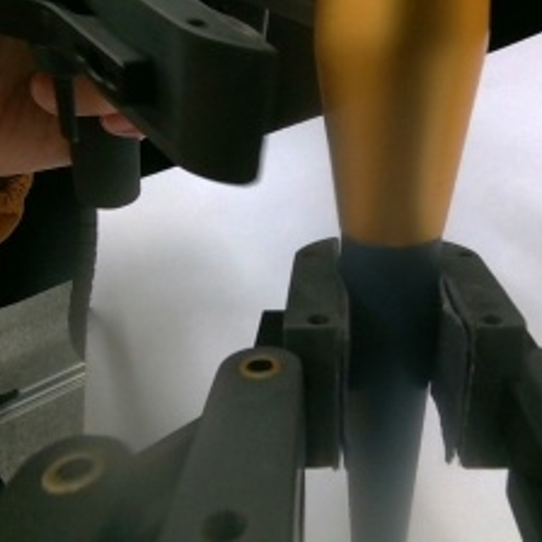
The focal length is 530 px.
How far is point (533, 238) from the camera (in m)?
0.281
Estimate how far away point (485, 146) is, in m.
0.374
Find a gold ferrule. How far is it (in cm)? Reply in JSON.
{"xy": [402, 10], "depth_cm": 5.8}
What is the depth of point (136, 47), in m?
0.083
